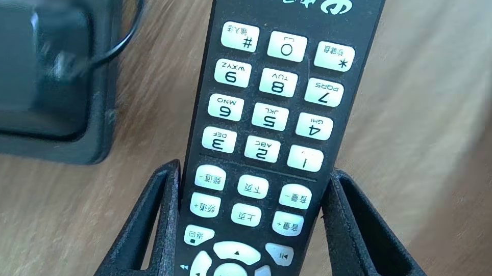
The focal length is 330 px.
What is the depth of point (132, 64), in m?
0.171
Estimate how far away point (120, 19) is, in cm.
16.7
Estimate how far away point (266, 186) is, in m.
0.112
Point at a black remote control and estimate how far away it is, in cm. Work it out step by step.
Position in the image: (288, 45)
Opposite edges: (190, 143), (327, 184)
Span in the image = sqrt((327 - 190)^2 + (184 - 143)^2) = 143 px
Real span ≈ 4.8 cm
Depth = focal length * real span / span in the image = 330 * 4.8 / 143 = 11.1 cm
